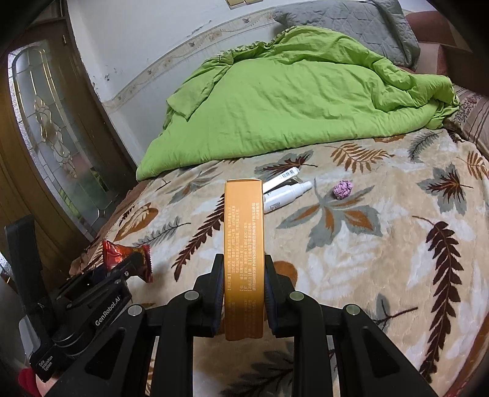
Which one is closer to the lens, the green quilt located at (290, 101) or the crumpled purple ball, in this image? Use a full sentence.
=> The nearer to the camera, of the green quilt and the crumpled purple ball, is the crumpled purple ball.
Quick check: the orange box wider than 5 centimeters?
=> No.
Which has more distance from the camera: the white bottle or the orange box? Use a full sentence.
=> Of the two, the orange box and the white bottle, the farther is the white bottle.
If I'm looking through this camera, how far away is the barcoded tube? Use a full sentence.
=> The barcoded tube is at a depth of 31 centimeters.
